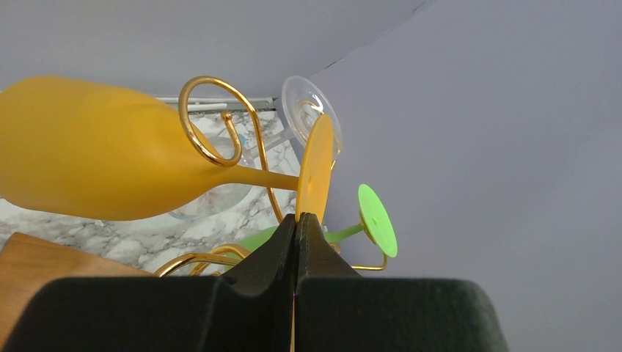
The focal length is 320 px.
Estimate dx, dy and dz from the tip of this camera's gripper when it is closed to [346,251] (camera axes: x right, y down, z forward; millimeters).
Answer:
(99, 184, 744)

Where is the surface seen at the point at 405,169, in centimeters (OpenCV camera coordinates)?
(22.1, -2.6, 76.8)

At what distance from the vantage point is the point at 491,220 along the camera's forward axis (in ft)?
2.303

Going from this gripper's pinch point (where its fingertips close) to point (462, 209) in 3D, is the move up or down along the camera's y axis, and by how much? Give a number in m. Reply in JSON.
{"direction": "down", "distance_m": 0.049}

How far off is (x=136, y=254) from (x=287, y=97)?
349 millimetres

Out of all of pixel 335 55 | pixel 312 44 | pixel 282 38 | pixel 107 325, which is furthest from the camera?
pixel 335 55

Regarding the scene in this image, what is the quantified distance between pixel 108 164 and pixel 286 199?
0.614 m

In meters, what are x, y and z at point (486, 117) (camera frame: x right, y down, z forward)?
(0.363, -0.130, 0.662)

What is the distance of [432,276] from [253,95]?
636 mm

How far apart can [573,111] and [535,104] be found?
63mm

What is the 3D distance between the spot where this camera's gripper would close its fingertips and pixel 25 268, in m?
0.340

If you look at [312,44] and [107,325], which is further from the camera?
[312,44]

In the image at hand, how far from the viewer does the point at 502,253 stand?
27.74 inches

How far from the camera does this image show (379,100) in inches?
30.02

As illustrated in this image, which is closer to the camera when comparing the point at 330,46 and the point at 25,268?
the point at 25,268

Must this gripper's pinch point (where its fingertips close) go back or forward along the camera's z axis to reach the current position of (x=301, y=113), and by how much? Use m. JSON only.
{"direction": "forward", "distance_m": 0.076}

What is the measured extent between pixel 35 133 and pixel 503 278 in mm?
839

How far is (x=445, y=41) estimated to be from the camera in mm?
667

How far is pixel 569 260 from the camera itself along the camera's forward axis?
0.646 meters

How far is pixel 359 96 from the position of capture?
0.784 meters

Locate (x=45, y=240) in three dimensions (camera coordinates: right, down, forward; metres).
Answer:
(-0.291, 0.066, 0.339)

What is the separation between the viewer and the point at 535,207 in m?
0.655

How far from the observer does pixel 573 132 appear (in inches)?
23.47

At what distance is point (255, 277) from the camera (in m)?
0.074

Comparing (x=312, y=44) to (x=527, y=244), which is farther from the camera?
(x=527, y=244)

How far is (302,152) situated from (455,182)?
0.398m

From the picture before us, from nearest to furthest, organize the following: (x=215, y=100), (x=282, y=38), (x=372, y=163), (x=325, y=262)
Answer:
1. (x=325, y=262)
2. (x=282, y=38)
3. (x=215, y=100)
4. (x=372, y=163)
